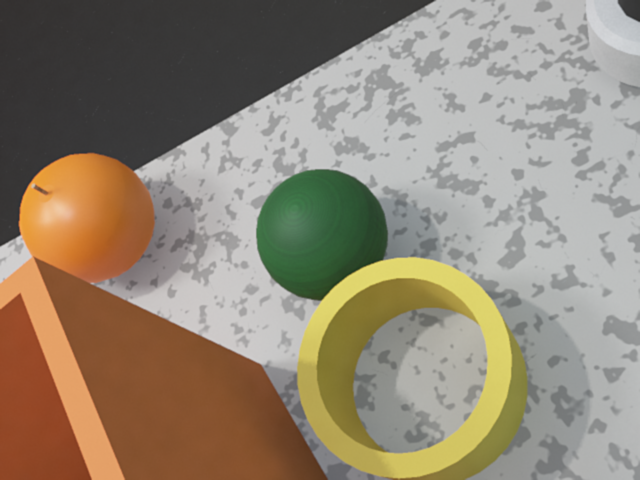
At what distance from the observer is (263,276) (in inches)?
15.96

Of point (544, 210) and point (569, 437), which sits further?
point (544, 210)

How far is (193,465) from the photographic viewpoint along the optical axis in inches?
9.31

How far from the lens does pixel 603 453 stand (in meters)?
0.31

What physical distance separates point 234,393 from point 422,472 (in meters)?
0.09

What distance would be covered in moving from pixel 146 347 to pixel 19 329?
0.04 metres

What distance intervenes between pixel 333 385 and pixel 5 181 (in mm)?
1315

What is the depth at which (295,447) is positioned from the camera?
339 mm

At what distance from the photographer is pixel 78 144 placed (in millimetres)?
1416

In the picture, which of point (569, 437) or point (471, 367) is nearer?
point (569, 437)

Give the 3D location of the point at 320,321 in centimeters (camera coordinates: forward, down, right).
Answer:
(32.7, 3.7, 0.0)

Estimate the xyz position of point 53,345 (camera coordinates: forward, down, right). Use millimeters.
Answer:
(223, 33, -83)

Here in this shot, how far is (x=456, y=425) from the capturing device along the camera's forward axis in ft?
1.09

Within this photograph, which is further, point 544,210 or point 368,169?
point 368,169

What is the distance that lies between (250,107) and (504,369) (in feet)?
0.81

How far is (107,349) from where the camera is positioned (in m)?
0.24

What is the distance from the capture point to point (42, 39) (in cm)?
158.9
